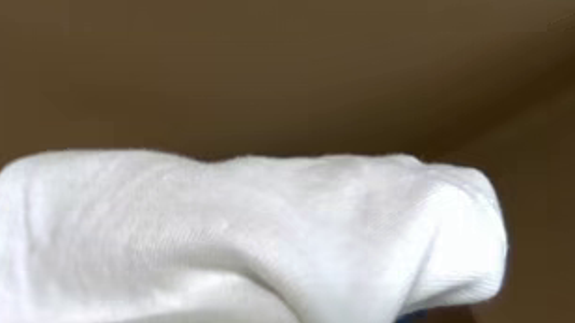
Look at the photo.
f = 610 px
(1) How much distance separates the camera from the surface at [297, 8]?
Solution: 50.2cm
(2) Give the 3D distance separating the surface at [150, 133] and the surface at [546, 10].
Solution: 43.6cm
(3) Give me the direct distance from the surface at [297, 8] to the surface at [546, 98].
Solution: 49.3cm
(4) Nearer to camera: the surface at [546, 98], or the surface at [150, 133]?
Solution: the surface at [150, 133]
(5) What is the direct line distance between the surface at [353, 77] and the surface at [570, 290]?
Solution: 47.9cm
